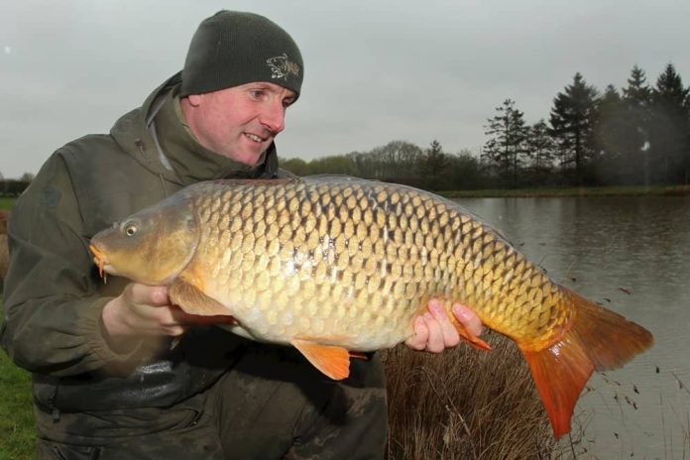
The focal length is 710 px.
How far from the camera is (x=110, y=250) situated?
5.01ft

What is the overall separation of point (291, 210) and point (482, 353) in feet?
6.18

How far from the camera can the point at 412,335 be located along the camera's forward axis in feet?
5.29

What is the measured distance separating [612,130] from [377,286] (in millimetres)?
34670

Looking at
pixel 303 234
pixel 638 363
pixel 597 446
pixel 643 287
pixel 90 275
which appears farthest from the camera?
pixel 643 287

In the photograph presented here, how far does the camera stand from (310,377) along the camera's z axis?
7.23 ft

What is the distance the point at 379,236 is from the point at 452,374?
4.90 ft

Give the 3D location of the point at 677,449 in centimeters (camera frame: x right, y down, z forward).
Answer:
(168, 111, 358)

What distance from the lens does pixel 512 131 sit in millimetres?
38500

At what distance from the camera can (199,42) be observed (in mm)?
2156

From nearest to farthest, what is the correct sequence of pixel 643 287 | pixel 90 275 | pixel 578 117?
pixel 90 275, pixel 643 287, pixel 578 117

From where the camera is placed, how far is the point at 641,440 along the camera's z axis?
3.70 meters

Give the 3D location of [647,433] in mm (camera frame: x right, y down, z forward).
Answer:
(1617, 1088, 3779)

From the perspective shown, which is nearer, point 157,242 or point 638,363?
point 157,242

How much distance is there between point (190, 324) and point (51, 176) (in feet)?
2.08

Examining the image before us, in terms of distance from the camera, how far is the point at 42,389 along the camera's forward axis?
6.22 ft

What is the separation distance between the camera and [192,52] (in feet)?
7.07

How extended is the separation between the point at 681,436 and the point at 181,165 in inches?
123

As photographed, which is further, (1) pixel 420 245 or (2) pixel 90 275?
(2) pixel 90 275

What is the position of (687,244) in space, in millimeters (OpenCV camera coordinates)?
(5145, 216, 10633)

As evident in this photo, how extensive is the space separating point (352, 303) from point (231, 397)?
85cm

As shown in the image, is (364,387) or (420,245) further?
(364,387)

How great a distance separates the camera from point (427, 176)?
27281 mm
